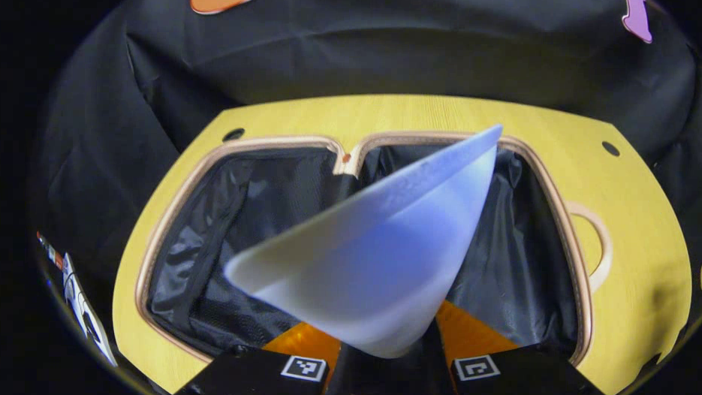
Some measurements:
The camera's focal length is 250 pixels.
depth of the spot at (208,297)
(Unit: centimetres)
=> 19.1
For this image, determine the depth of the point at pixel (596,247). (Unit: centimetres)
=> 19.0
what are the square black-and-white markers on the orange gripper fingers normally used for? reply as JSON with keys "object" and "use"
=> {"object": "fiducial marker", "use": "letting a camera track the position and orientation of the gripper fingers"}
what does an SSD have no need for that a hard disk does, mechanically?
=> Moving parts, like spinning platters
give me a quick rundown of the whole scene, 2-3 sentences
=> A gripper with orange fingers is holding a pale, whitish-blue cup-like object close to the camera. Behind it is a yellow wooden board with two framed openings showing dark fabric. Black cloth surrounds the board, with a few colourful bits near the edges.
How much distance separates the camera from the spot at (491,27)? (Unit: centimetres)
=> 26.4
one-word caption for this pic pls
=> Grasping
